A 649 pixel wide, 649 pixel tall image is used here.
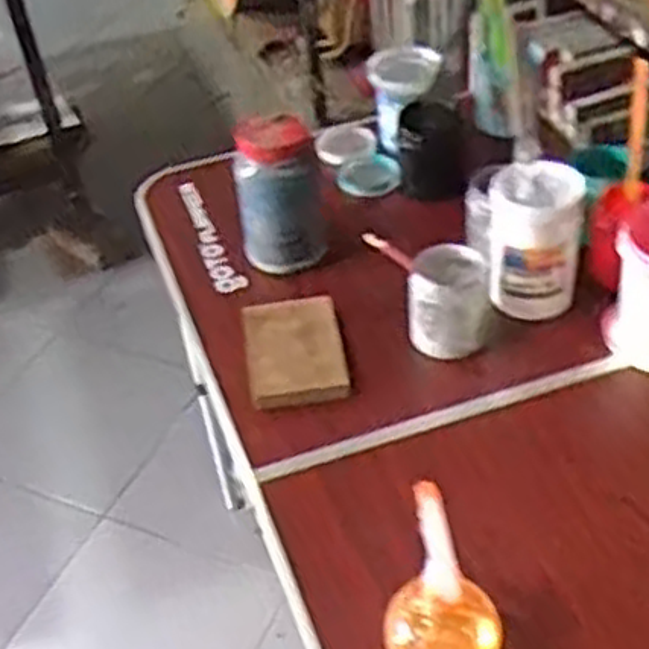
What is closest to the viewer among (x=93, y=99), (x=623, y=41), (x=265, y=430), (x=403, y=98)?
(x=265, y=430)

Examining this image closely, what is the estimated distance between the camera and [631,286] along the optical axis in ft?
3.44

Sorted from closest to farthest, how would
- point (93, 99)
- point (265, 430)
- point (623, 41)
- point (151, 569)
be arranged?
point (265, 430), point (623, 41), point (151, 569), point (93, 99)

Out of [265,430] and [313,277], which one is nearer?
[265,430]

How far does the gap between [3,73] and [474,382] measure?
164.7 cm

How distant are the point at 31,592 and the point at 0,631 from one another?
0.09 m

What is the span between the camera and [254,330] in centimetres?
114.7

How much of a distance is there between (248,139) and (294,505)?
0.42 metres

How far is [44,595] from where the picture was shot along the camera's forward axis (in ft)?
5.77

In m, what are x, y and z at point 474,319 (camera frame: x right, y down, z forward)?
(0.162, -0.005, 1.083)

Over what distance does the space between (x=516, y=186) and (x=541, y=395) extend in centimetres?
23.0

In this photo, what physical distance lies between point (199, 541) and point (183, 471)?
5.75 inches

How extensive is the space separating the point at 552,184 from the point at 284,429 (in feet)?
1.29

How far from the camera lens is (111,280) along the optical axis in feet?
7.21

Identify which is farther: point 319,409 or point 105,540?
point 105,540

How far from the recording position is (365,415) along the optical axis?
3.439 ft

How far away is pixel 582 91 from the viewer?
5.184ft

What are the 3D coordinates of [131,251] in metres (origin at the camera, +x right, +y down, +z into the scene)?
(-0.478, -0.179, 2.525)

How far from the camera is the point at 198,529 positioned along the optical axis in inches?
69.53

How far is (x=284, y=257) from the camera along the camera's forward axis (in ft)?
4.07

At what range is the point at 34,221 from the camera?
2.44 metres

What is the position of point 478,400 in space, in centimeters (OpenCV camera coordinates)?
(16.1, 8.0, 105.5)
